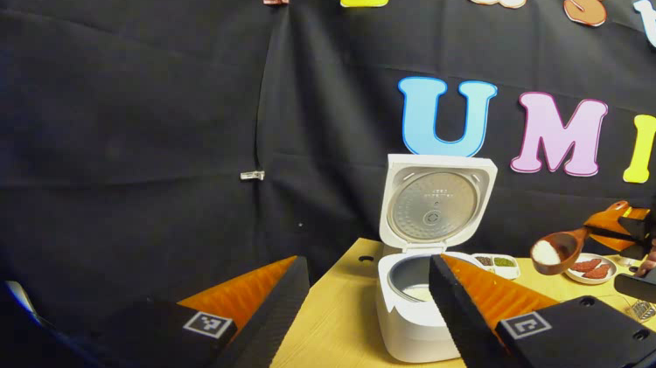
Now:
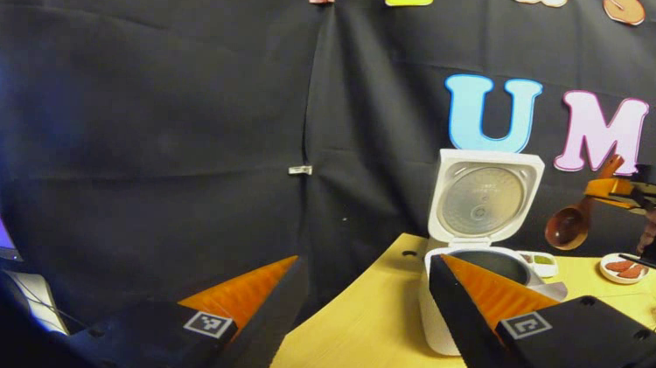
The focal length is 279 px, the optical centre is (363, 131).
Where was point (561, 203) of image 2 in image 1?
[517, 205]
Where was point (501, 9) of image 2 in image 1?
[457, 10]
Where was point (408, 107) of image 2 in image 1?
[360, 110]
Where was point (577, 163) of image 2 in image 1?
[534, 165]
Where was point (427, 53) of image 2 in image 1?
[380, 55]
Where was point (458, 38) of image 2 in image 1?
[412, 40]
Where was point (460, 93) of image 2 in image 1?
[413, 95]
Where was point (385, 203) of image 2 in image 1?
[339, 207]
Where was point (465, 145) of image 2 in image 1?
[419, 148]
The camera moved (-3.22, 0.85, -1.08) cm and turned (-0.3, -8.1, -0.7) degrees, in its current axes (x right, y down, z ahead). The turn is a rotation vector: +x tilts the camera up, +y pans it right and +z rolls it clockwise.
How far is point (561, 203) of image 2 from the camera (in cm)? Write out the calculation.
In image 1: (517, 205)
Lens distortion: too large to triangulate
Depth ≈ 79.8 cm
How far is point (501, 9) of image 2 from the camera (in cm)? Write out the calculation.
In image 1: (457, 10)
Lens distortion: too large to triangulate
Depth ≈ 86.1 cm
